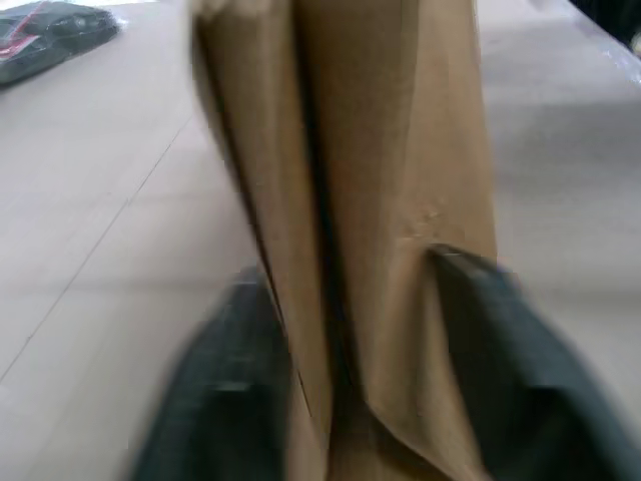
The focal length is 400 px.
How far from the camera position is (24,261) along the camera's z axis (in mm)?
221

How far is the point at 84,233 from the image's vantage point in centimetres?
23.5

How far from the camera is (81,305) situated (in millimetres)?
194

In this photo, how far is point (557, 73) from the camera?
33.7 cm

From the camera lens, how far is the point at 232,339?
0.061 metres

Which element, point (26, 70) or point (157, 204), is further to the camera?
point (26, 70)

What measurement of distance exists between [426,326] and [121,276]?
173 millimetres

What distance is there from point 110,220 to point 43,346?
0.291ft

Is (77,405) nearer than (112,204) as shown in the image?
Yes

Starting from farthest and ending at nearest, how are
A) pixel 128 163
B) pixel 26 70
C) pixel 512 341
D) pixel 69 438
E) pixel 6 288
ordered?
pixel 26 70 → pixel 128 163 → pixel 6 288 → pixel 69 438 → pixel 512 341

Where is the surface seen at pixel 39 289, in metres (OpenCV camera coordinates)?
(-0.149, 0.026, 0.204)

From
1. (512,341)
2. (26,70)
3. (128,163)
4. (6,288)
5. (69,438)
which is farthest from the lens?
(26,70)

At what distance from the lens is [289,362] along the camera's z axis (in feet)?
0.216

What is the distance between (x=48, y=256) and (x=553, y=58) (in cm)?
43.2

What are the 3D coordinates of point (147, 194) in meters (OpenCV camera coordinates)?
(-0.115, -0.030, 0.259)

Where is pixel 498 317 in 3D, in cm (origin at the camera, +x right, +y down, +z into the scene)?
(2.9, 1.3, 6.5)

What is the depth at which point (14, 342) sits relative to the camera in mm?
179

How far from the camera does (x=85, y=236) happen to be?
0.763 feet

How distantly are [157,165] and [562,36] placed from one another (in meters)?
0.409

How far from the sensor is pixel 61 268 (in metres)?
0.215

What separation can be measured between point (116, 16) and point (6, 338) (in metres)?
0.580

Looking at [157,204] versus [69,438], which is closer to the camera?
[69,438]

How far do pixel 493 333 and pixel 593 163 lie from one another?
231mm
